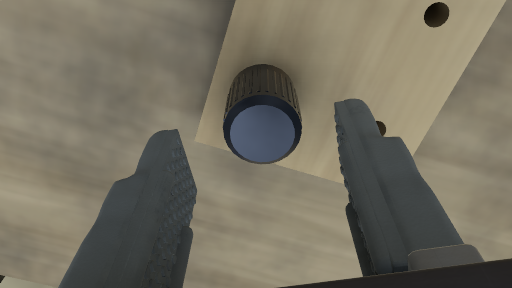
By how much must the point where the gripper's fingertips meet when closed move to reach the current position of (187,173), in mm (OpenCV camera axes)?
(-27, 9, -2)

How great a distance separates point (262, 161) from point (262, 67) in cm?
4.5

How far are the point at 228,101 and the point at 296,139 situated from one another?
3.4 centimetres

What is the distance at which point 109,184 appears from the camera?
0.885 feet

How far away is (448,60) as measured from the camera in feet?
0.637

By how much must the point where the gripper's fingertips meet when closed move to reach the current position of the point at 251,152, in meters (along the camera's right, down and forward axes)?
(-0.004, 0.002, 0.020)

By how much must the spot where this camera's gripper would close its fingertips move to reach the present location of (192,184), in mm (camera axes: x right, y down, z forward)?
(-26, 13, 3)

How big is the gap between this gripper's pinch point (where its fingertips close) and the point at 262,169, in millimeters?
110

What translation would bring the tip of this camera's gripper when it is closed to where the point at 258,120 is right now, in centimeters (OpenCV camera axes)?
(-0.1, -1.1, 1.2)

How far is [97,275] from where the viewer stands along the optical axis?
9.0 cm

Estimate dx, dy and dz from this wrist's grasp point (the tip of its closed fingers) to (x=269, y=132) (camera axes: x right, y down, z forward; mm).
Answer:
(3, -6, 15)

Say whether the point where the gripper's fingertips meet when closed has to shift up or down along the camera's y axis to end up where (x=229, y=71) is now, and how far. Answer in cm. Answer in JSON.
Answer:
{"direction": "up", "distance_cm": 3.6}

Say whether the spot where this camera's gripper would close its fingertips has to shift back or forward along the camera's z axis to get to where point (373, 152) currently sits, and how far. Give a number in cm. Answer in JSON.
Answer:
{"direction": "back", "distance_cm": 4.3}

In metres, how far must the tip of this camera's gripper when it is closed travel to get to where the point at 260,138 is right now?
0.017

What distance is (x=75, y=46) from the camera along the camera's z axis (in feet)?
0.740

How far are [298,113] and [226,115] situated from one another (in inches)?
1.14

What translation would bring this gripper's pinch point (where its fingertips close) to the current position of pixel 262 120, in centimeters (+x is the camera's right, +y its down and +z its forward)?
(0.1, -1.1, 1.2)

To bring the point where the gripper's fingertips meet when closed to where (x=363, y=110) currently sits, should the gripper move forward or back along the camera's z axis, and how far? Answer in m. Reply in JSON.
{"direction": "back", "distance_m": 0.020}

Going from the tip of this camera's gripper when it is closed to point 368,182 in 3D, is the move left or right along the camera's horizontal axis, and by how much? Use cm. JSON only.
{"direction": "right", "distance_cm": 2.5}

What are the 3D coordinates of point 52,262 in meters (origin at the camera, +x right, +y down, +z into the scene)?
(-0.147, 0.085, 0.304)
